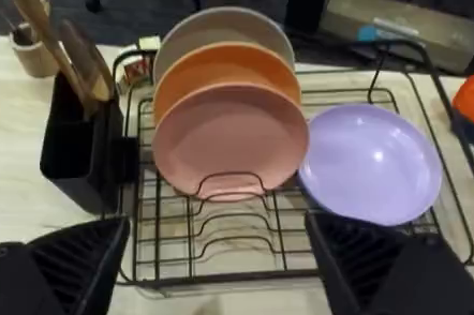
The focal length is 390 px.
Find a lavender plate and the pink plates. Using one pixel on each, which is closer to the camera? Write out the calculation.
Lavender plate: at (370, 164), depth ~ 50.4 cm
Pink plates: at (231, 143), depth ~ 45.5 cm
Depths: 45.5 < 50.4
Closer to the camera: pink plates
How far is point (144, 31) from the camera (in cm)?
190.1
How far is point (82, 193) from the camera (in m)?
0.408
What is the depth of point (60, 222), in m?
0.496
